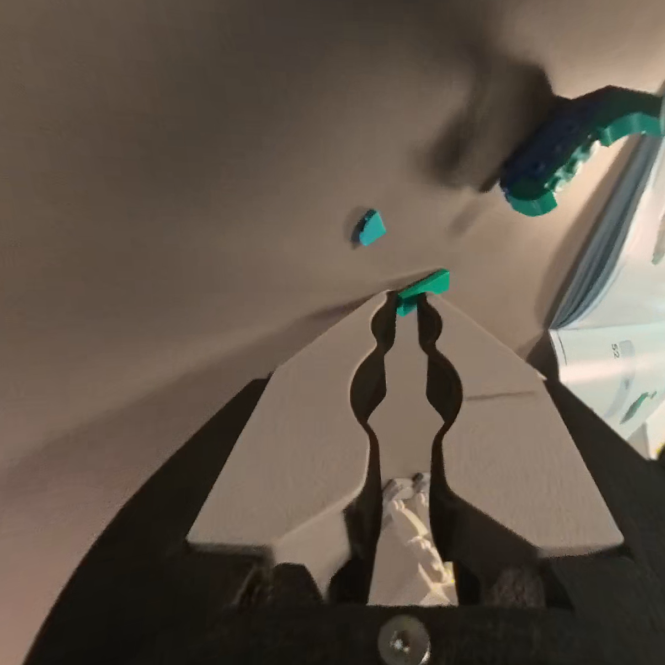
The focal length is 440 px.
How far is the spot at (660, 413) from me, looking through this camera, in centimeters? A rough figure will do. It's 43 centimeters away.
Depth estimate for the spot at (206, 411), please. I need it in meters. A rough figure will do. I'd say 0.15 meters.
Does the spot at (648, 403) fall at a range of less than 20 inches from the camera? yes
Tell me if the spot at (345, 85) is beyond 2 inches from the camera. yes
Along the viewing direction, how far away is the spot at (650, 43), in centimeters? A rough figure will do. I'd say 15 centimeters.
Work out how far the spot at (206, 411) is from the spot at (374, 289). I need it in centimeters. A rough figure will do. Best guess: 7 centimeters.
